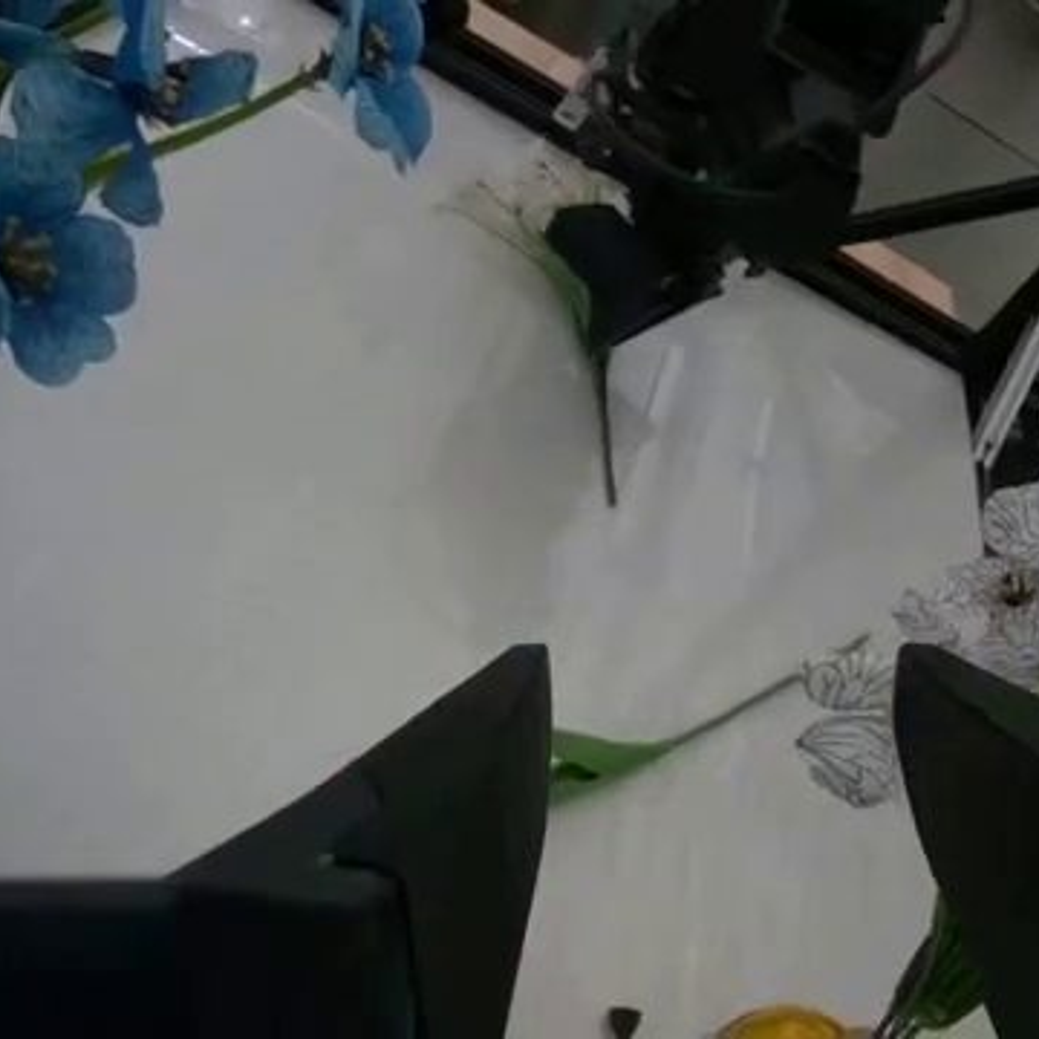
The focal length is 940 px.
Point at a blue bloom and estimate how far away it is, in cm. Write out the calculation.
Position in the image: (50, 258)
Edge pixels: (47, 151), (57, 385)
Size in pixels = √((57 − 47)² + (385 − 151)²) = 234 px
Physical size ≈ 3.4 cm
Depth = focal length × physical size / size in pixels = 940 × 3.4 / 234 = 13.7 cm
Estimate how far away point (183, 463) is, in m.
0.438
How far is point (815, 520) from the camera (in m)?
0.636
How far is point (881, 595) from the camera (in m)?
0.617
